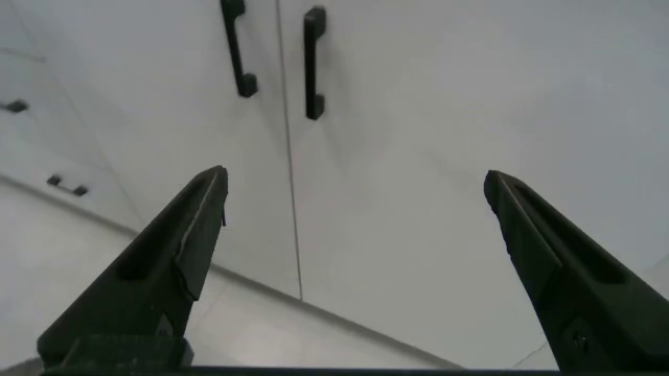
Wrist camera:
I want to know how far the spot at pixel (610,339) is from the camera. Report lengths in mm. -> approximately 67 mm
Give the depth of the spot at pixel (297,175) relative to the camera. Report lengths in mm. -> approximately 466 mm
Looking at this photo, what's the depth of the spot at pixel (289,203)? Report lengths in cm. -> approximately 51.4 cm
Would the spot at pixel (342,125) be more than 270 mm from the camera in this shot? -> yes
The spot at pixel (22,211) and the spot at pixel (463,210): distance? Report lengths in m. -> approximately 1.218 m
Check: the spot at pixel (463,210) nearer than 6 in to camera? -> no
